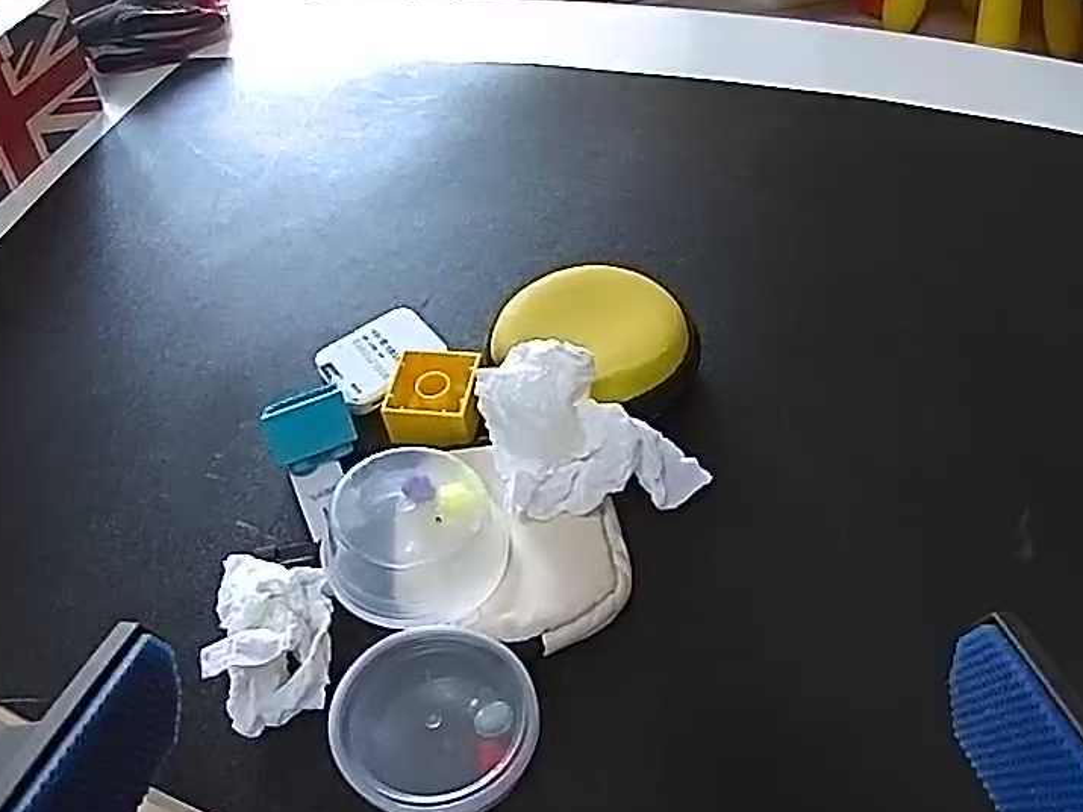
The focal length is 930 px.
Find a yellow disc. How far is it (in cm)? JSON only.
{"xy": [605, 308], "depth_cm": 34.8}
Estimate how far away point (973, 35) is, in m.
1.348
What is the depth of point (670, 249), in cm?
41.4
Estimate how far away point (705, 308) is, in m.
0.385
